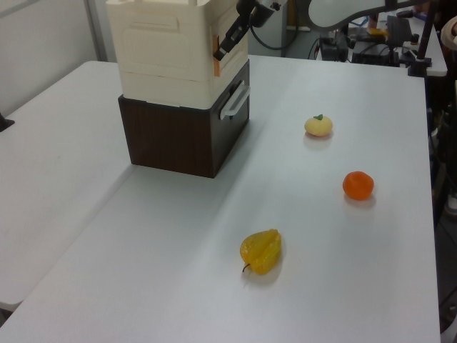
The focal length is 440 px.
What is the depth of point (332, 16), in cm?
79.8
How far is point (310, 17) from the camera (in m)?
0.81
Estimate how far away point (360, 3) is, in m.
0.79
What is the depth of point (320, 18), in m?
0.80
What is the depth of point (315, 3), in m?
0.79
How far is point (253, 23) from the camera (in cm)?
93.8
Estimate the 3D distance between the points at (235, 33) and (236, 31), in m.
0.005
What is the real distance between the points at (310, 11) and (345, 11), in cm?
6.3
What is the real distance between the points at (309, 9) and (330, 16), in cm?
4.0
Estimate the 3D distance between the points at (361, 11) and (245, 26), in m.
0.26
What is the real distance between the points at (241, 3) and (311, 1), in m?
0.19
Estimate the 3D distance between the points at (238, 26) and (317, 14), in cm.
20.5
